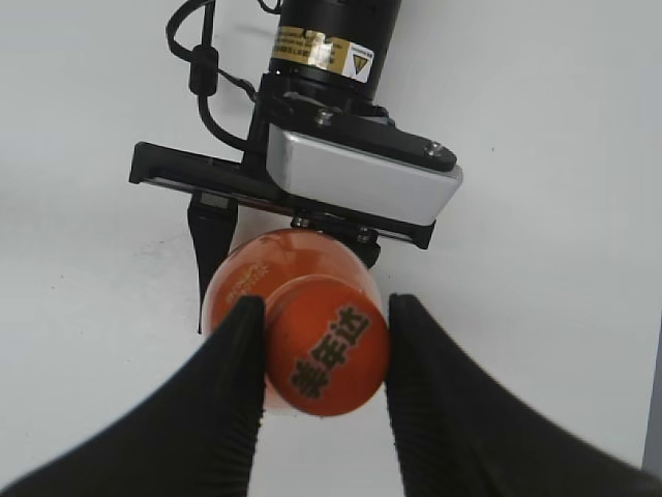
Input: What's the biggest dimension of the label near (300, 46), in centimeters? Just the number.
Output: 5.8
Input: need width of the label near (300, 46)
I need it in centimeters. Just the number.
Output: 1.7
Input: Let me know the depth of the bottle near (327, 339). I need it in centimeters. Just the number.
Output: 10.9
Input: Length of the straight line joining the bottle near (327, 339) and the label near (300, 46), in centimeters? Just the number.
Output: 21.9
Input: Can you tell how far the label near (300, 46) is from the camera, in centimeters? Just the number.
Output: 28.6
